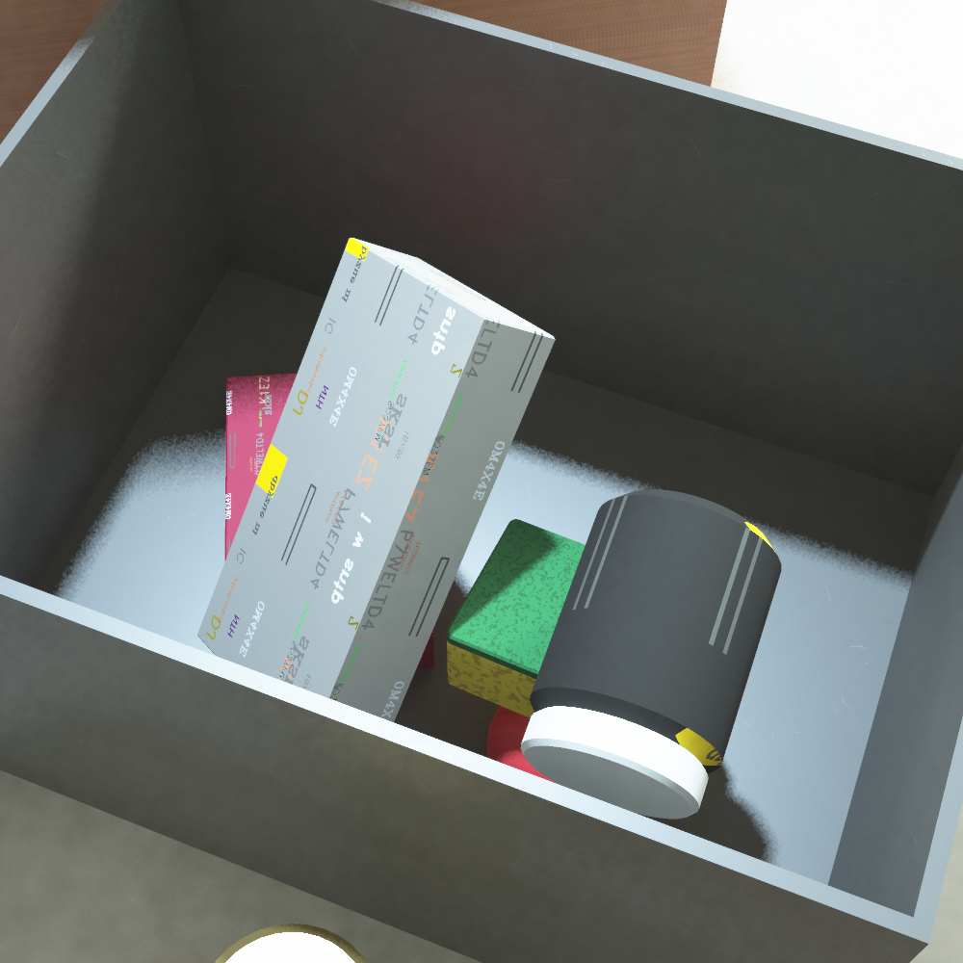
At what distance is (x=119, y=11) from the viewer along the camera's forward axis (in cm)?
63.7

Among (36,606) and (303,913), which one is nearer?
(36,606)

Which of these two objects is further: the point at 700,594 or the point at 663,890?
the point at 700,594

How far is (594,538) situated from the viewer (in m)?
0.575

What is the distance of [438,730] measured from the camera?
0.705 m

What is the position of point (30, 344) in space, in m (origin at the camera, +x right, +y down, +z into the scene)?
(-0.191, -0.058, 0.656)

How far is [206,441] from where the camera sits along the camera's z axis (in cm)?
78.3

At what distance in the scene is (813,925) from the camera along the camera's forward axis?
467mm

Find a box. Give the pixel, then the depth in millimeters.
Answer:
(374, 481), 589 millimeters

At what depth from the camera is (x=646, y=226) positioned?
68.9cm

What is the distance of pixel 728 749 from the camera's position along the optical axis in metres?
0.703

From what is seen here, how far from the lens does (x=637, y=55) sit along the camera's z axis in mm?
778

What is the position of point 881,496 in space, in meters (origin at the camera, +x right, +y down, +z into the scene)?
(0.199, 0.007, 0.773)

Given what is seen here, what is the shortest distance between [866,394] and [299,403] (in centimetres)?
27.2

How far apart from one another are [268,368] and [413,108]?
7.17 inches

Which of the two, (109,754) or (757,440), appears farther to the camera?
(757,440)

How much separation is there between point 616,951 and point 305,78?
0.394 m

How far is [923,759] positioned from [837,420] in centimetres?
25.8
